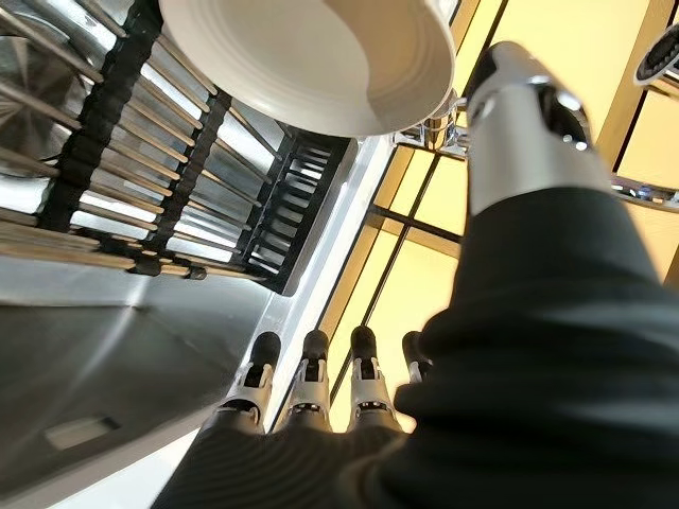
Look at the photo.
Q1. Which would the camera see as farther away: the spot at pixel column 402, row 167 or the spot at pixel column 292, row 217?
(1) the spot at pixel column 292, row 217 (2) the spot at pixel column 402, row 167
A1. (2)

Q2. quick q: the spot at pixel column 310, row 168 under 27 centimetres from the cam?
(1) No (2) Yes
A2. (1)

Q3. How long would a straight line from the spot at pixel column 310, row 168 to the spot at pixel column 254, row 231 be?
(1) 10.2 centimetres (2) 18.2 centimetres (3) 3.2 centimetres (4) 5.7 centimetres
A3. (1)

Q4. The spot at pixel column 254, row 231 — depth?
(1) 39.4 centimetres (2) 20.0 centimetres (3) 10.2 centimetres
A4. (1)

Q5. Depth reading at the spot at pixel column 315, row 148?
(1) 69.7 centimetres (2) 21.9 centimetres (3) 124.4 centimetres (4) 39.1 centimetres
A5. (4)

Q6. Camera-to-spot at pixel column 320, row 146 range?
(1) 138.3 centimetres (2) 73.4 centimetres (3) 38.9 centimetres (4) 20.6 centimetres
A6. (3)

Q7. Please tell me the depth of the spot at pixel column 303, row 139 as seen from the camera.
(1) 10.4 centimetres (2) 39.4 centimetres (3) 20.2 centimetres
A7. (2)

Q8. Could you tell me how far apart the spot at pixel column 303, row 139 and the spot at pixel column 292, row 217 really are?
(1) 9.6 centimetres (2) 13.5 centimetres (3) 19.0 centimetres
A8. (1)

